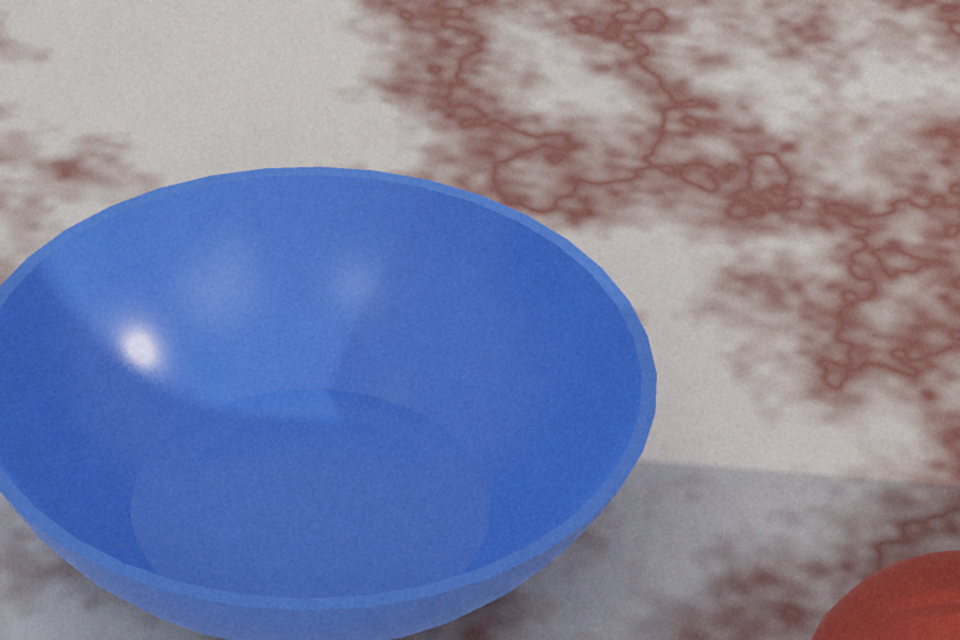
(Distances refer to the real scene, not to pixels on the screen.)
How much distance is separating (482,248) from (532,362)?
0.028m

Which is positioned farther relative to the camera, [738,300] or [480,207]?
[738,300]

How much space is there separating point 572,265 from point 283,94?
13.9 centimetres

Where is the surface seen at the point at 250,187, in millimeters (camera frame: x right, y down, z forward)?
(-48, -28, 622)

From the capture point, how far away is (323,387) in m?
0.624

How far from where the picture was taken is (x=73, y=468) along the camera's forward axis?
587 mm

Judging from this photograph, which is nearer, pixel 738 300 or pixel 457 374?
pixel 457 374

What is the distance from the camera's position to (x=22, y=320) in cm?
59.1

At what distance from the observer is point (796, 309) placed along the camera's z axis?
0.659m

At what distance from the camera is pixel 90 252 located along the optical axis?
23.89 inches

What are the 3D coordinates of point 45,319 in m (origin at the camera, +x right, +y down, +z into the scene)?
(-0.088, 0.000, 0.597)

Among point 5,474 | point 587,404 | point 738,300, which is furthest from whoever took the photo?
point 738,300

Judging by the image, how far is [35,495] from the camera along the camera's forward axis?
1.854ft

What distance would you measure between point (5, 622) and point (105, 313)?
0.072 meters

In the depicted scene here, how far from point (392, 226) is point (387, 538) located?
0.073 meters

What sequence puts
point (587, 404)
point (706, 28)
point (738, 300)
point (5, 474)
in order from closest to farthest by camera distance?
point (5, 474), point (587, 404), point (738, 300), point (706, 28)

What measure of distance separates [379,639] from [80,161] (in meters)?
0.192

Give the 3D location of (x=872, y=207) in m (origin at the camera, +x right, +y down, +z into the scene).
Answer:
(0.092, -0.026, 0.690)

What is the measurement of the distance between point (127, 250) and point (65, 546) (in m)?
0.099

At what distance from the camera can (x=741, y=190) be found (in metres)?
0.693

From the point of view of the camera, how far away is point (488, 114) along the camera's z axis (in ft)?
2.343

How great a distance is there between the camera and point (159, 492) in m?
0.597
